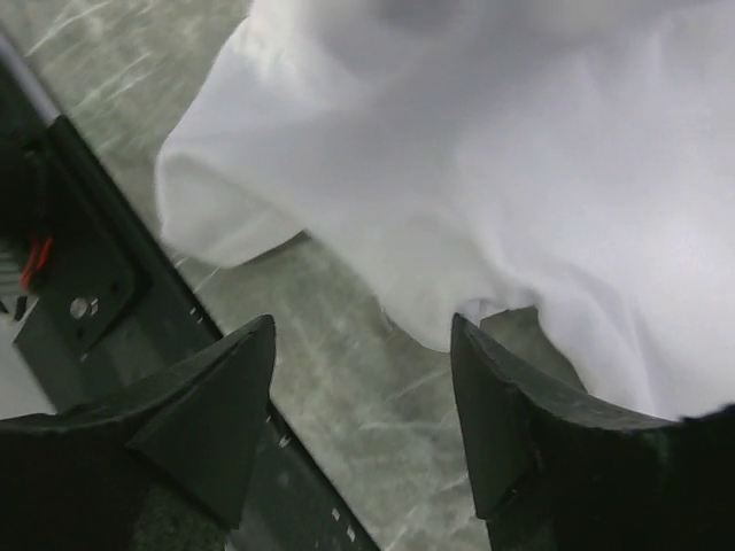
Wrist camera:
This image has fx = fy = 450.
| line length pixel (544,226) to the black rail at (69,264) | 25.2 centimeters |
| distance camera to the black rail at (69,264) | 25.3 centimeters |
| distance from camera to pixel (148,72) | 23.3 centimeters |
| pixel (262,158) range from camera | 16.1 centimeters |
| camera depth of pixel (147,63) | 23.3 centimeters |
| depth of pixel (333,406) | 20.4 centimeters |
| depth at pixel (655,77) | 14.9 centimeters |
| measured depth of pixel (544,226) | 15.7 centimeters |
